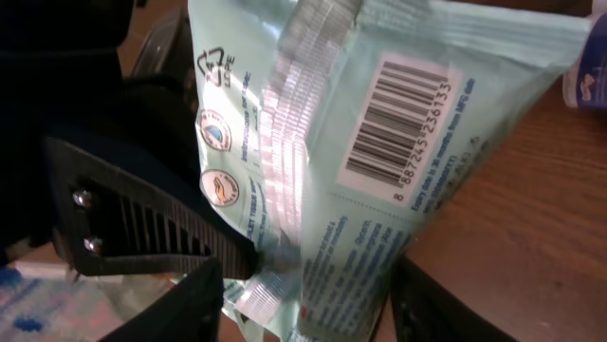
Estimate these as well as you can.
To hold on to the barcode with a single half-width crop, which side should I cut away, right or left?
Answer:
left
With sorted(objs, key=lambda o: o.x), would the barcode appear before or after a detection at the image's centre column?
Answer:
after
